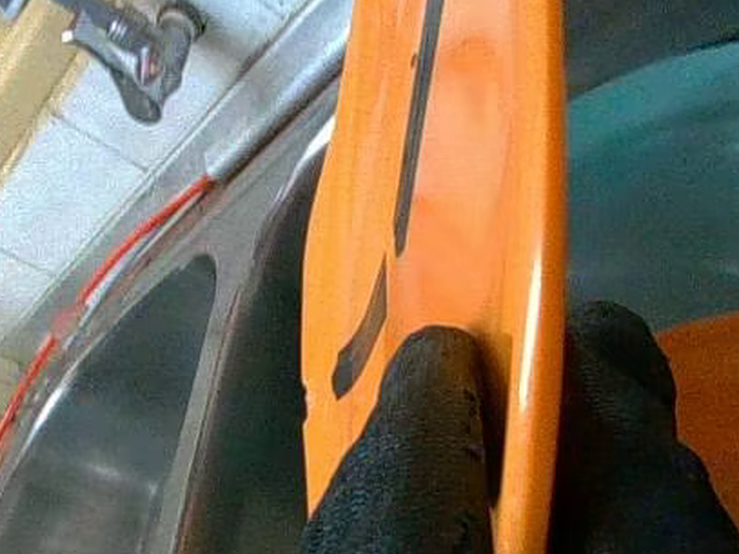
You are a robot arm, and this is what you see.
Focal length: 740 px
the depth at the plate at (440, 126)? No need to be exact. Tell me briefly.
Answer:
It's 132 millimetres away.
the depth at point (20, 373)? No need to be exact. Tell me briefly.
Answer:
It's 793 millimetres away.
the depth at point (6, 53)? No need to be exact. Tell me briefly.
Answer:
It's 551 millimetres away.
the depth at point (630, 126)? No need to be exact. Tell me briefly.
Answer:
It's 360 millimetres away.
the depth at point (342, 520)? No need to be exact. Tell me briefly.
Answer:
It's 64 millimetres away.
the depth at point (393, 227)? No need to be exact. Tell me briefly.
Answer:
It's 164 millimetres away.
